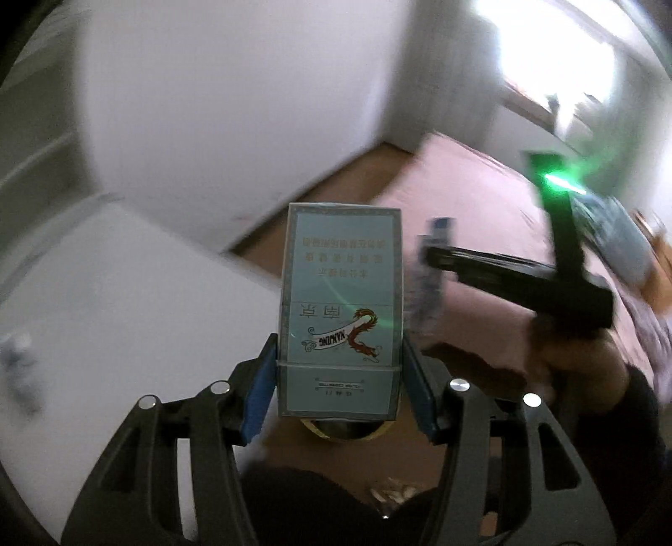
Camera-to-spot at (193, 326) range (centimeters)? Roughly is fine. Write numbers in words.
eighteen centimetres
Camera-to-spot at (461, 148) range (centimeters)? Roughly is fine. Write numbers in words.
one hundred sixty-three centimetres
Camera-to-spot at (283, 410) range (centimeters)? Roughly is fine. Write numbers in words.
ten centimetres
